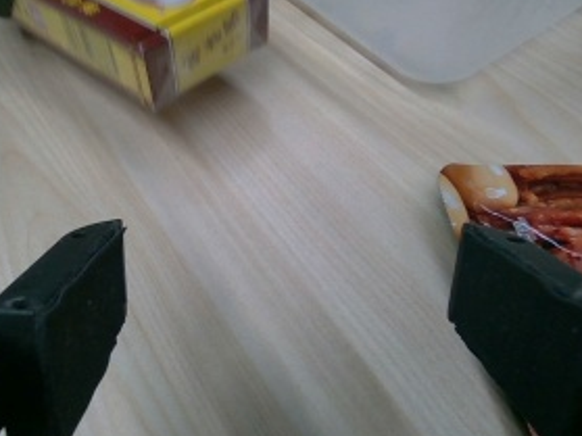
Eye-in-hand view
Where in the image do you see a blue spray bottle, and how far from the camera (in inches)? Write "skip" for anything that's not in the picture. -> skip
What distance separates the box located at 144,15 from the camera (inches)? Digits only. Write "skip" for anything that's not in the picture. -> 5.8
